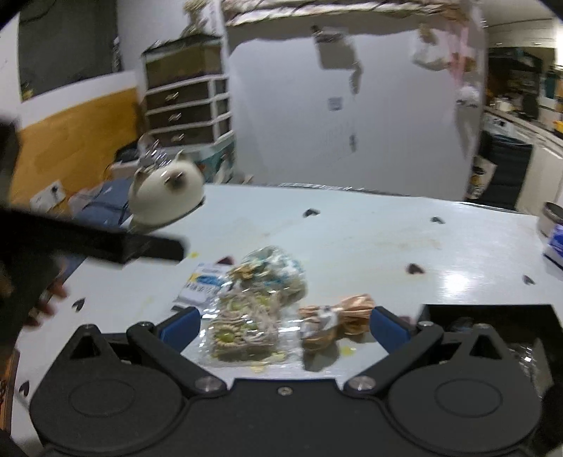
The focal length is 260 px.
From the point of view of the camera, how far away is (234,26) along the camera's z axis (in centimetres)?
81.8

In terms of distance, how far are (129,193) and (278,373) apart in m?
0.461

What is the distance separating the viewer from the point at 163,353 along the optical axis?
2.62 inches

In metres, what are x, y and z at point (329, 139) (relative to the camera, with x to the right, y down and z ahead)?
(0.185, -0.462, 1.079)

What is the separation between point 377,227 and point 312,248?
13.4 cm

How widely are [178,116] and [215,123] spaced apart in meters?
0.163

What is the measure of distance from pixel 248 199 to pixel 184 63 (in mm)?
741

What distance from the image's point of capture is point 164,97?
865mm

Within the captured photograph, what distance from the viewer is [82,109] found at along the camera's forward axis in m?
0.763

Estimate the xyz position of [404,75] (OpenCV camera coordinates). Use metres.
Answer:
(0.477, -0.686, 0.822)

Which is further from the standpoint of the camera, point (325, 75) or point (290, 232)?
point (325, 75)

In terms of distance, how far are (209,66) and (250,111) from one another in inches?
11.75

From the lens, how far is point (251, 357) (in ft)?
0.872

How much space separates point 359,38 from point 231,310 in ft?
3.538

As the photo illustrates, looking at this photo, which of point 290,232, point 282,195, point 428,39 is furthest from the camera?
point 428,39

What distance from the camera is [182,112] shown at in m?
0.898

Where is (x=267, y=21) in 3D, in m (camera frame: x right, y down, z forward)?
(-0.082, -0.925, 0.789)

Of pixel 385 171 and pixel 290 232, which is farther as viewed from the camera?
pixel 385 171

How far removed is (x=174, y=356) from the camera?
0.065m

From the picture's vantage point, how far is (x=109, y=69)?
2.967 feet

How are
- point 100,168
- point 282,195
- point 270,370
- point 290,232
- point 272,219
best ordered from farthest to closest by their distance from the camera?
1. point 100,168
2. point 282,195
3. point 272,219
4. point 290,232
5. point 270,370

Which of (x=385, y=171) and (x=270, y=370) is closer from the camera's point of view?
(x=270, y=370)

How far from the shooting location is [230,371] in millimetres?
252
